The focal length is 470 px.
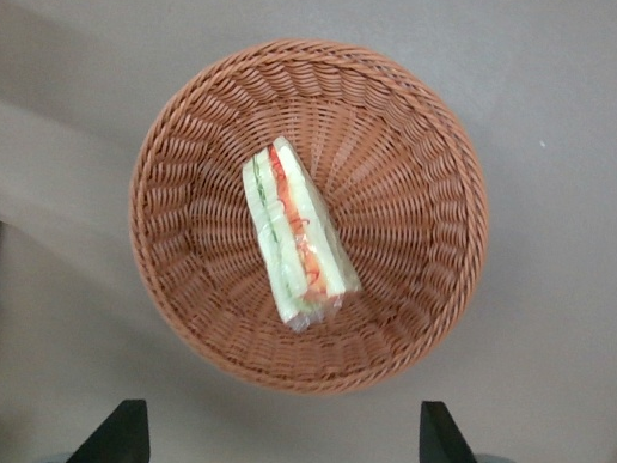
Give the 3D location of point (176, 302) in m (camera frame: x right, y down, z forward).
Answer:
(-0.119, 0.064, 0.418)

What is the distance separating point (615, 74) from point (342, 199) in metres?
0.243

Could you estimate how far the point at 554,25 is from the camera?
0.373 m

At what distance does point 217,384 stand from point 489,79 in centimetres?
39.2

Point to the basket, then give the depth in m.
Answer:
(439, 194), 0.393 m

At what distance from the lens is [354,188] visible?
40.2 centimetres

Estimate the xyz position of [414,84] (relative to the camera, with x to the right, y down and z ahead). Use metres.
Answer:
(0.077, -0.107, 0.342)

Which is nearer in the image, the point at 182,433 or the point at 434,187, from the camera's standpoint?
the point at 434,187

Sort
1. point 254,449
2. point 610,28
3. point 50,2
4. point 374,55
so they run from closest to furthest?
point 374,55
point 610,28
point 50,2
point 254,449

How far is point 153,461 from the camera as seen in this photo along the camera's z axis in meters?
0.517

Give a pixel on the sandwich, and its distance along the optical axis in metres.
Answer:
(295, 238), 0.334 metres

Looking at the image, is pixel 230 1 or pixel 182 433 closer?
pixel 230 1

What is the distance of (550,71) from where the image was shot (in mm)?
380

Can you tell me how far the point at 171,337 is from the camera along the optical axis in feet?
1.568

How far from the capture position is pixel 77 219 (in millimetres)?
459

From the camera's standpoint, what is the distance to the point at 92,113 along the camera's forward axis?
0.433 metres

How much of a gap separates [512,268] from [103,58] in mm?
413

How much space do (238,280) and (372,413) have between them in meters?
0.197

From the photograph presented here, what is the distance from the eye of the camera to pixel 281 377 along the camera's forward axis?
415 millimetres
